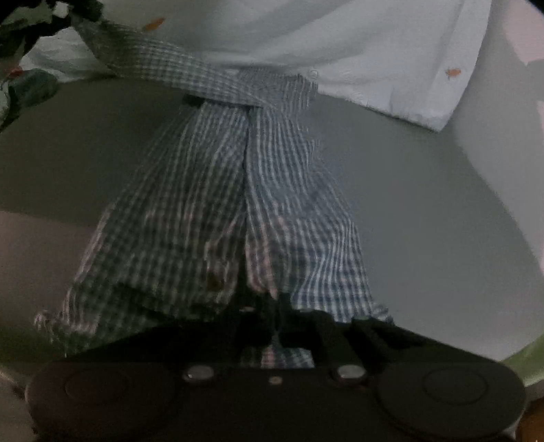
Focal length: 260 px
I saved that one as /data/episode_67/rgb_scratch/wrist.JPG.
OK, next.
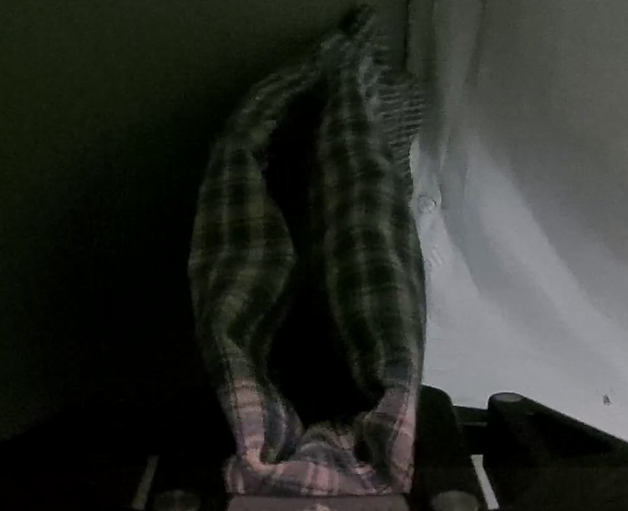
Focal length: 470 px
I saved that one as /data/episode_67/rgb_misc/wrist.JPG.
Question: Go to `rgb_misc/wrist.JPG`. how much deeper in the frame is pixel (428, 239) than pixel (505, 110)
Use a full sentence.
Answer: With pixel (505, 110) set to zero depth, pixel (428, 239) sits at 167 mm.

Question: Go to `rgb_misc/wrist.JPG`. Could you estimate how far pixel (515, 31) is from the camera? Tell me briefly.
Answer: Pixel (515, 31) has a depth from the camera of 369 mm.

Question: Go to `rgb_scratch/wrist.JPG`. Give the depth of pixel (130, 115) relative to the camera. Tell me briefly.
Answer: The camera depth at pixel (130, 115) is 451 mm.

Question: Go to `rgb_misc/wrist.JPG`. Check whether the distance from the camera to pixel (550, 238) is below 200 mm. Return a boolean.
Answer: false

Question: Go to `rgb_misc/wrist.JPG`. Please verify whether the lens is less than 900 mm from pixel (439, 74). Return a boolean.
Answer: true

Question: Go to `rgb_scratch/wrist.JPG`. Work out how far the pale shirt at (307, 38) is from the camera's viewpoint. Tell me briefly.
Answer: The pale shirt at (307, 38) sits 514 mm from the camera.

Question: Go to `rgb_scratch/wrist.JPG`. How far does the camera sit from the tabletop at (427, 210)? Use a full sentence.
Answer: From the lens, the tabletop at (427, 210) is about 424 mm away.

